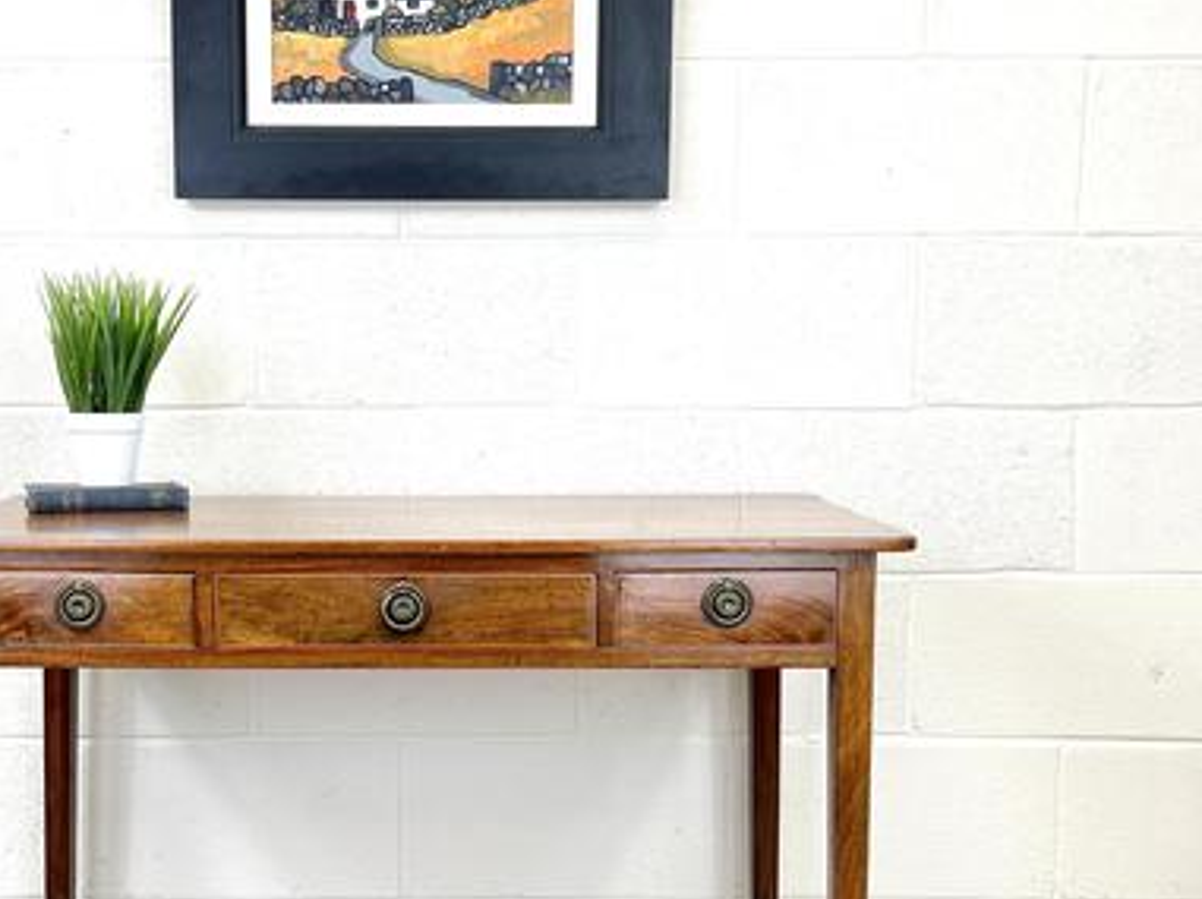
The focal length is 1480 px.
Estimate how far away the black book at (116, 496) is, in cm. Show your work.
Opposite edges: (23, 499), (190, 498)
Physical span ≈ 22.7 cm
Span in pixels = √((190 - 23)² + (499 - 498)²) = 167 px
Distance = focal length · physical span / span in pixels = 1480 · 22.7 / 167 = 201.2 cm
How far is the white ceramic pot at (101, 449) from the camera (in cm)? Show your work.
Opposite edges: (68, 449), (141, 449)
Physical span ≈ 10.1 cm
Span in pixels = 141 - 68 = 73 px
Distance = focal length · physical span / span in pixels = 1480 · 10.1 / 73 = 204.8 cm
